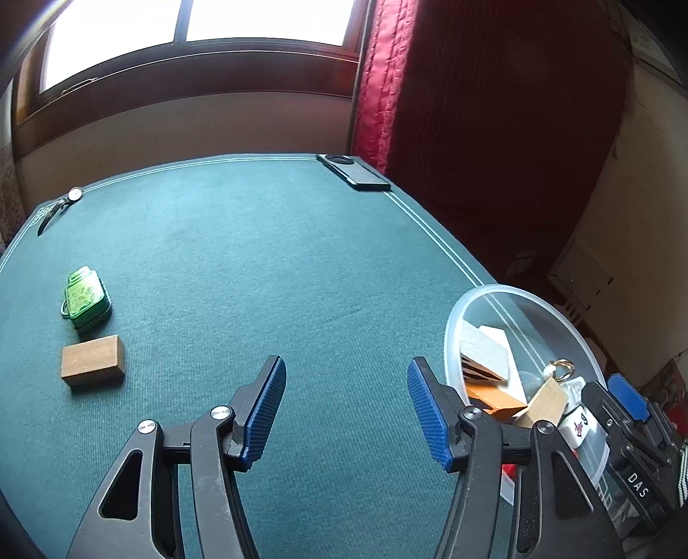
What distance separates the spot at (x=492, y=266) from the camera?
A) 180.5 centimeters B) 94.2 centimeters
B
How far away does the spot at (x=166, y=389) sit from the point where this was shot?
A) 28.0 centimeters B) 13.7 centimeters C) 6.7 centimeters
B
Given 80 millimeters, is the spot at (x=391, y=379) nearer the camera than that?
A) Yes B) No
B
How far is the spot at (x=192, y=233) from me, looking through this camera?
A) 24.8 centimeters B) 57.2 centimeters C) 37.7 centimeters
A
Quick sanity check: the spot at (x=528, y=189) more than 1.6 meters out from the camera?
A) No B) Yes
A
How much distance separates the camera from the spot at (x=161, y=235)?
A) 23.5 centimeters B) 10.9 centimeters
A
